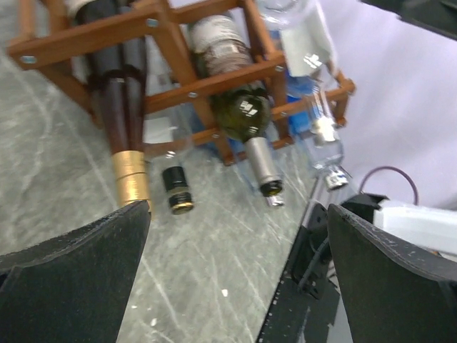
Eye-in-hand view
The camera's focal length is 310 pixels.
Operator: What distance lies between the rack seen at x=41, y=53 and the tips of the gripper? A rough figure will do. Write numbers in words.
Robot: Two hundred twenty millimetres.
Operator: Estimate the distance between the fingertips and the green bottle. A rough figure will do. Write numbers in words.
Robot: Two hundred forty-eight millimetres.
